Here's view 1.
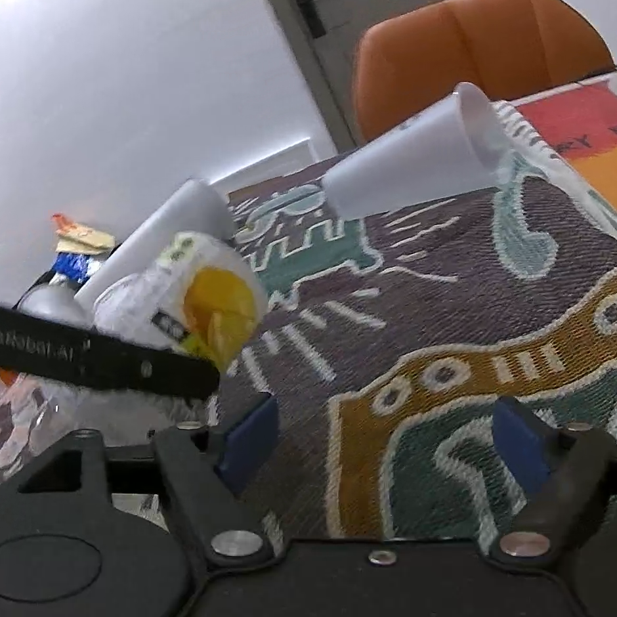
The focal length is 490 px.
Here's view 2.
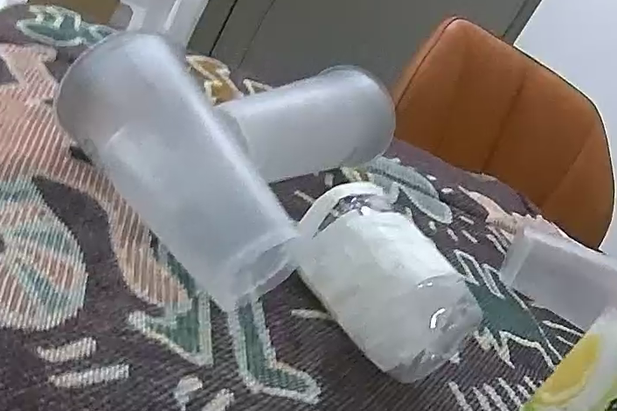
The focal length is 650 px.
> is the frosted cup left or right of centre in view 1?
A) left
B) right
B
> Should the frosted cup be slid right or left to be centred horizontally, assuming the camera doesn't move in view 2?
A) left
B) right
B
